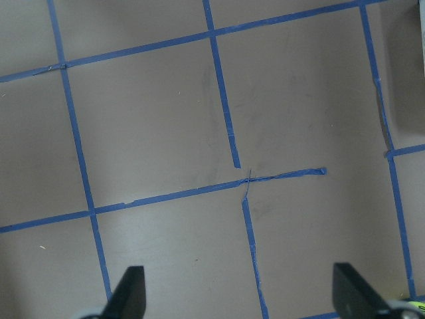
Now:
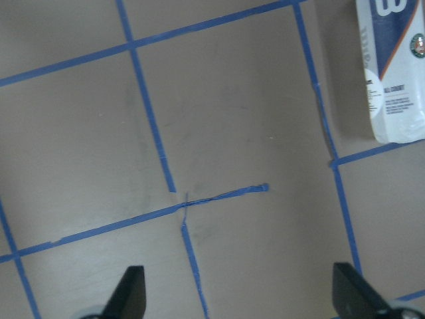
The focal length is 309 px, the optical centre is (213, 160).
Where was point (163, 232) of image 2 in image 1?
[225, 204]
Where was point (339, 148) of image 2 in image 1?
[396, 140]
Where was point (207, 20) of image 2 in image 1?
[282, 16]
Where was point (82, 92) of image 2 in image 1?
[166, 72]
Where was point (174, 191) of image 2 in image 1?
[239, 167]
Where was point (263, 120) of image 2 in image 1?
[325, 108]
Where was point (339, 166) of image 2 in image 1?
[394, 157]
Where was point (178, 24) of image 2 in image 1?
[256, 18]
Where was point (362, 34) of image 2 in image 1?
[424, 37]
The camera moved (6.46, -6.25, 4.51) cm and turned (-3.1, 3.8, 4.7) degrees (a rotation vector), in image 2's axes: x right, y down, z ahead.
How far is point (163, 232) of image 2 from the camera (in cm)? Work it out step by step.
Same point in image 1: (225, 204)
Lens distortion: small
Without the rotation = (225, 204) rotated by (3.1, -3.8, -4.7) degrees = (207, 187)
Disparity in y = 187 - 232 = -45 px
Pixels from centre = 187 - 160 = 27 px
Depth = (focal length * move down - pixels from centre * move ahead) / disparity = (309 * (-6.25) - 27 * 4.51) / (-45) = (-1931.25 - 121.77) / (-45) = -2053.02 / (-45) = 45.6 cm
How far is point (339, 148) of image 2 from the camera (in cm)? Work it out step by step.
Same point in image 1: (396, 140)
Lens distortion: small
Without the rotation = (396, 140) rotated by (3.1, -3.8, -4.7) degrees = (368, 110)
Disparity in y = 110 - 148 = -38 px
Pixels from centre = 110 - 160 = -50 px
Depth = (focal length * move down - pixels from centre * move ahead) / disparity = (309 * (-6.25) - (-50) * 4.51) / (-38) = (-1931.25 - (-225.5)) / (-38) = -1705.75 / (-38) = 44.9 cm
